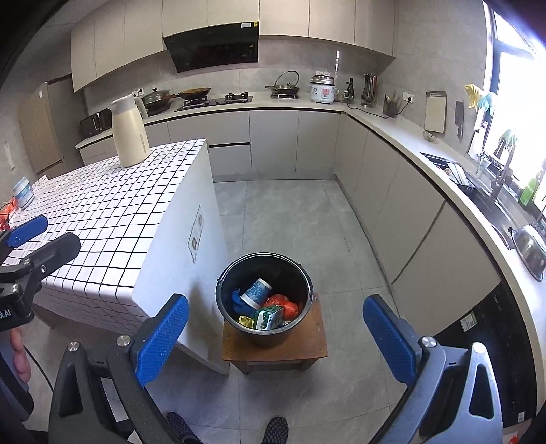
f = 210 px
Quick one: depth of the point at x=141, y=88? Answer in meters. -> I'd say 1.576 m.
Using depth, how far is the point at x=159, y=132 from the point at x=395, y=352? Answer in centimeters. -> Looks like 212.2 cm.
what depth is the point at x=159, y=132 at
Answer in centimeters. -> It's about 156.0 cm away.
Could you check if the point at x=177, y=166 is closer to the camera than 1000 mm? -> Yep
